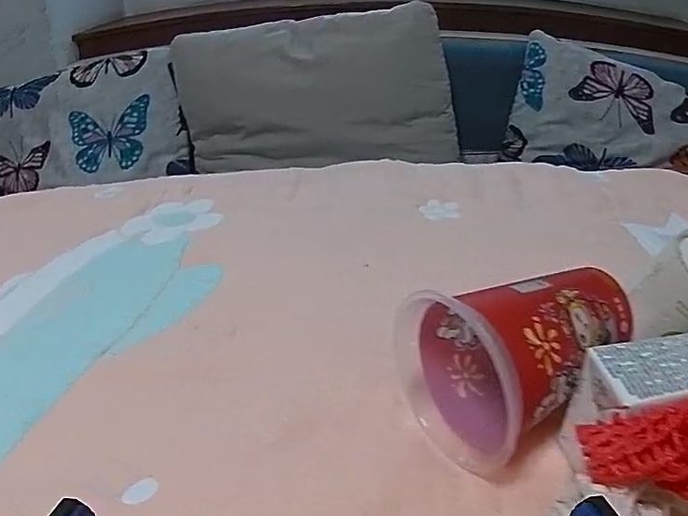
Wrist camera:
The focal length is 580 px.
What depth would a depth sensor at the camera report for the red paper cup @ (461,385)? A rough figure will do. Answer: 296 mm
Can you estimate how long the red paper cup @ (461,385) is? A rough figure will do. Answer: 115 mm
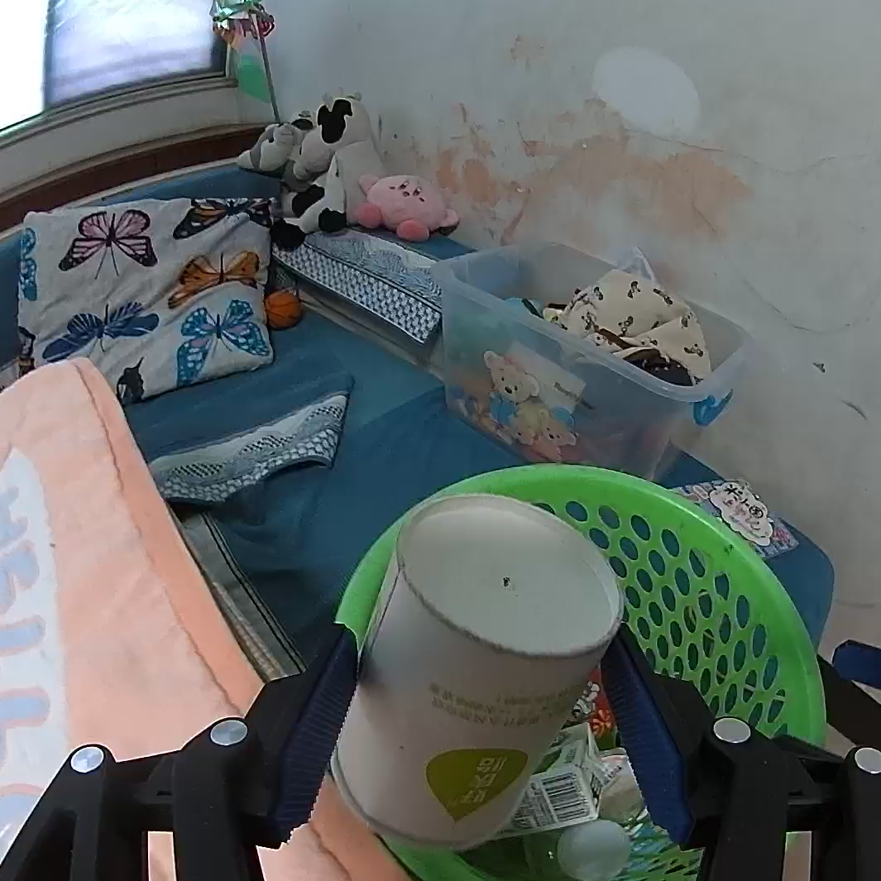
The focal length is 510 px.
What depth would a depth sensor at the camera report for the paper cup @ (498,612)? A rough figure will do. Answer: 99 mm
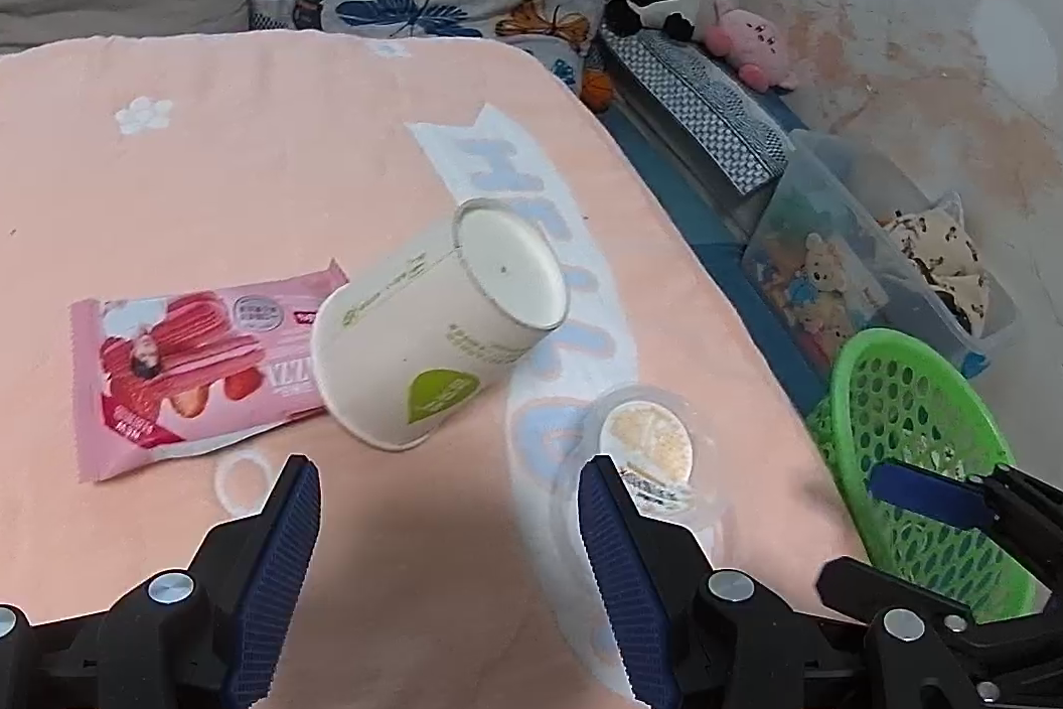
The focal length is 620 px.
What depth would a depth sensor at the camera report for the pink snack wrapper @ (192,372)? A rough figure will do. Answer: 216 mm
